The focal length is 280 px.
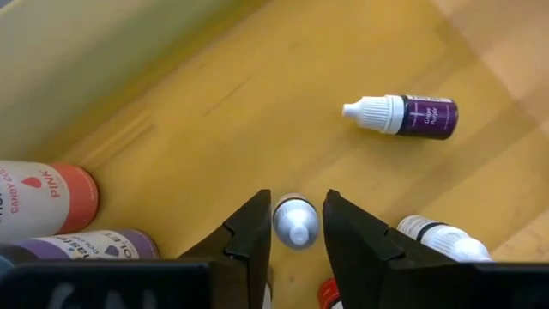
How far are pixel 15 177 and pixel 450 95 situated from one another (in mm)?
190

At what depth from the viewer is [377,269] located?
6.2 centimetres

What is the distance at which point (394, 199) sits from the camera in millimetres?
137

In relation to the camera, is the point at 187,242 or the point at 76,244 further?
the point at 187,242

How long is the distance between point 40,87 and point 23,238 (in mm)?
65

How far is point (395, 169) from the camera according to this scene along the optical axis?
138mm

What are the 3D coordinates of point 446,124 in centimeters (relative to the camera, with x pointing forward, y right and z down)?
(11.9, 7.3, -1.4)

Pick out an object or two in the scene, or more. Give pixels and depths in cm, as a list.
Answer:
- silver-capped food coloring bottle [294, 221]: 10.3 cm
- purple bottle [413, 116]: 12.0 cm

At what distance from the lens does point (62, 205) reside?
116 millimetres

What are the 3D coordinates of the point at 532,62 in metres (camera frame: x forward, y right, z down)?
(0.138, 0.128, -0.048)

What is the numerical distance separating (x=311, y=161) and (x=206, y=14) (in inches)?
3.64

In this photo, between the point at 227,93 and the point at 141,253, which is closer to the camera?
the point at 141,253

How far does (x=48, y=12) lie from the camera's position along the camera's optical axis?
0.099 meters

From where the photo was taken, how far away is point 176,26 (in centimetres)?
13.7

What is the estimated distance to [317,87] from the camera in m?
0.143

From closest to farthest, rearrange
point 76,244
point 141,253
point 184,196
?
point 76,244 → point 141,253 → point 184,196

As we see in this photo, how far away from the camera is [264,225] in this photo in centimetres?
7.9

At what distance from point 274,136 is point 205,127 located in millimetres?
36
